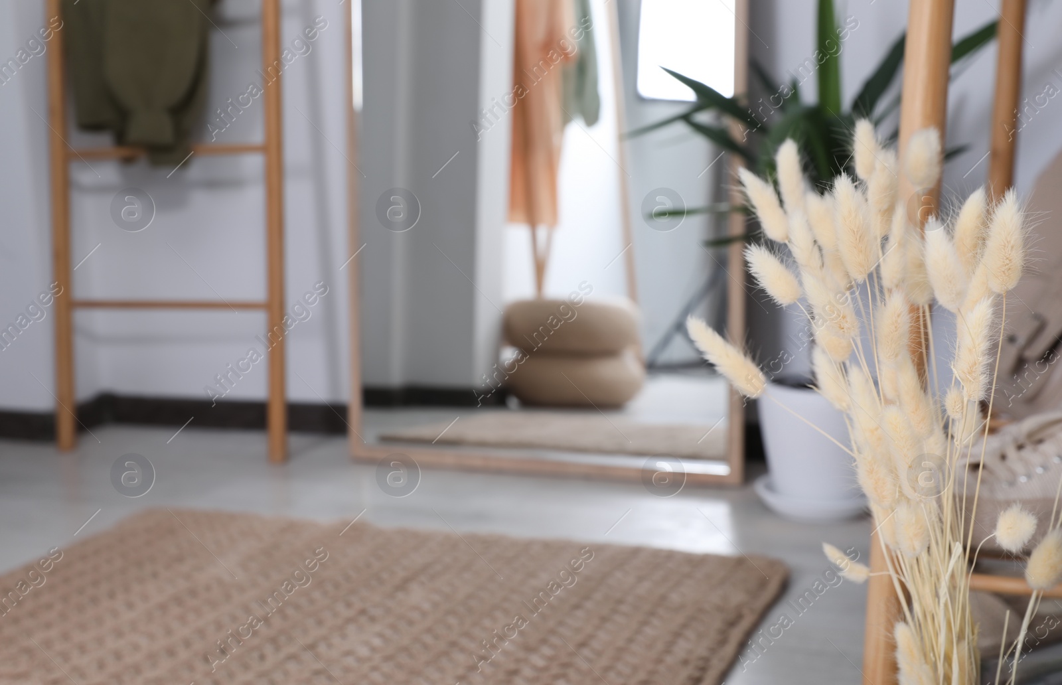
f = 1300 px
The white planter pot at (806, 456) appears at a camera distance of 2.24 metres.
The bamboo rod at (141, 151) appears at a camera distance of 2.70 metres.
The surface at (976, 105) appears at a camera distance of 2.36 metres.
The surface at (14, 259) appears at a camera distance of 2.76 metres.
The surface at (585, 321) appears at a camera distance of 2.52 metres.
